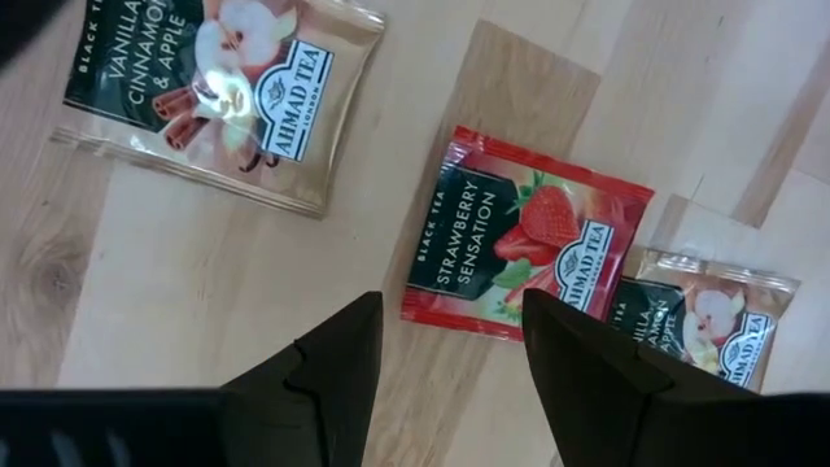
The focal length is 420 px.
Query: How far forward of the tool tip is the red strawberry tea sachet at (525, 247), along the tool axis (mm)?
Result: 37
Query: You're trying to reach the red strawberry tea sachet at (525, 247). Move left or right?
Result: right
